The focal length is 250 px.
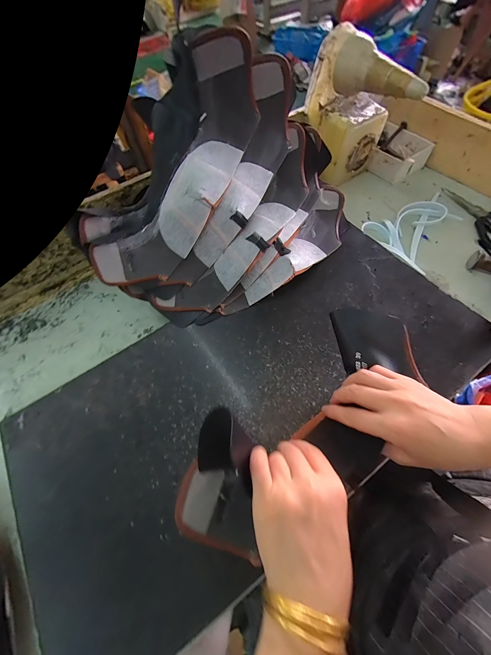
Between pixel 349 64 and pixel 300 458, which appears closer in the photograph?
pixel 300 458

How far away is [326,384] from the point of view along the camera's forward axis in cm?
31.3

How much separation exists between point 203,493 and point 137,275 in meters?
0.275

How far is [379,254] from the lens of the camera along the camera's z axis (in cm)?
40.5

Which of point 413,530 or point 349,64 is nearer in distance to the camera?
point 413,530

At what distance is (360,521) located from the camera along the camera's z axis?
1.081 feet

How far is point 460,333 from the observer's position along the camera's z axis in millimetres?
331

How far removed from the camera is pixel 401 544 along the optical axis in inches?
11.06

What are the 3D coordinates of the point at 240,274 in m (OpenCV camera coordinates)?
(-0.007, -0.075, 0.356)

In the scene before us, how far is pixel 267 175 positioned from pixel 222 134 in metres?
0.073

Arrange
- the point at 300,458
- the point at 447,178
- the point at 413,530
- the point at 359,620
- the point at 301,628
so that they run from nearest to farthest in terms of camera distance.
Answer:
the point at 301,628 < the point at 300,458 < the point at 359,620 < the point at 413,530 < the point at 447,178

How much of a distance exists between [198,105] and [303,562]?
0.431 m

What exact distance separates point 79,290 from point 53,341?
101mm

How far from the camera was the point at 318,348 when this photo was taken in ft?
1.104

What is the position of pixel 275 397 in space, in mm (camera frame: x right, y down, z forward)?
(37, 87, 310)

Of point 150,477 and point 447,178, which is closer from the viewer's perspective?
point 150,477

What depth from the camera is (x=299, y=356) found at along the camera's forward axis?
33.2 centimetres

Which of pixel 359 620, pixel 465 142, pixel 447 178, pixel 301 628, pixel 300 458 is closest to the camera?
pixel 301 628

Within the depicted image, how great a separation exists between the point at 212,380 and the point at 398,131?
2.146ft

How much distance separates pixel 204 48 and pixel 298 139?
0.486ft

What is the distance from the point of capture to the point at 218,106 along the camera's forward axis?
28.6 centimetres

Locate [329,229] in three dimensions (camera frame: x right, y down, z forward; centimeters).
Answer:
(14.1, -16.5, 42.1)

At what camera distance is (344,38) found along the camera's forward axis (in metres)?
0.398
